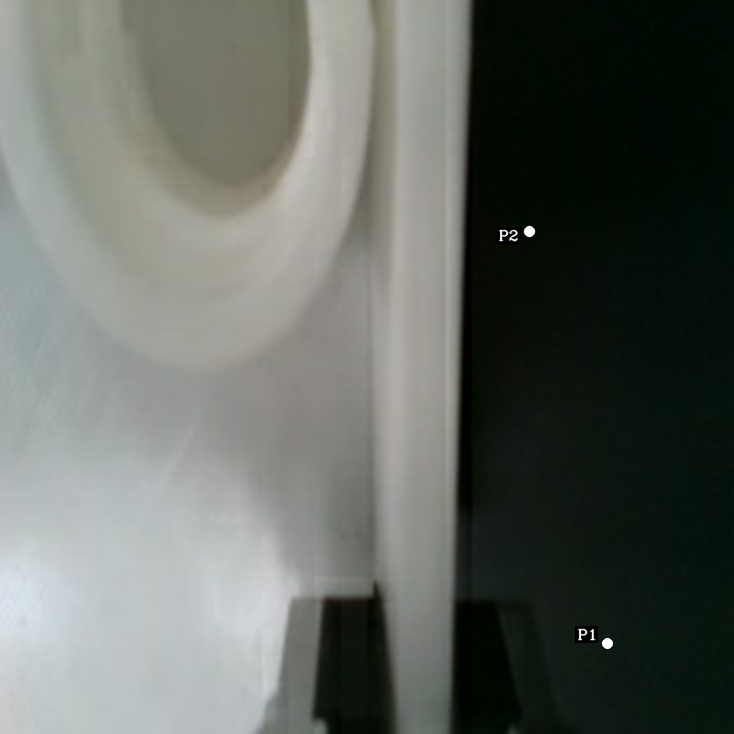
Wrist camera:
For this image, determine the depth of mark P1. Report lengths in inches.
4.3

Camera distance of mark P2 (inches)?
3.6

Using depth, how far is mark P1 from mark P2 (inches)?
2.2

